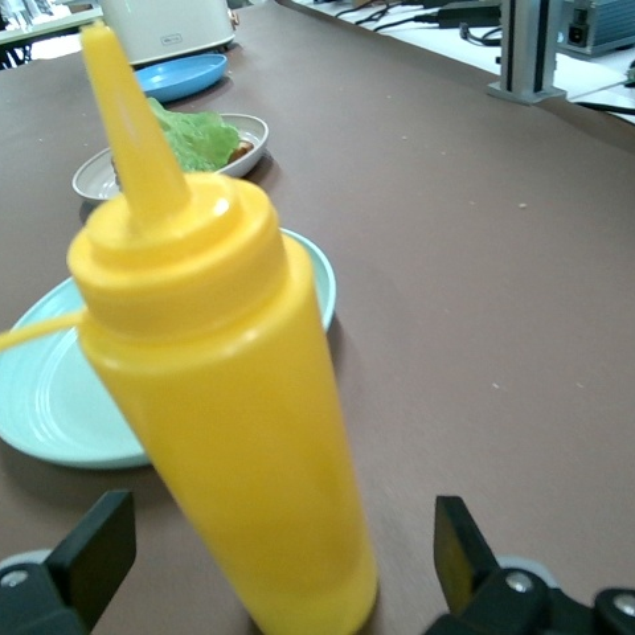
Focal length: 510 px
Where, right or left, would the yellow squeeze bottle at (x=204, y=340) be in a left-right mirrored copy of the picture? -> Right.
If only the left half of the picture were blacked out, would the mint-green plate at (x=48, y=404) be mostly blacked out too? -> Yes.
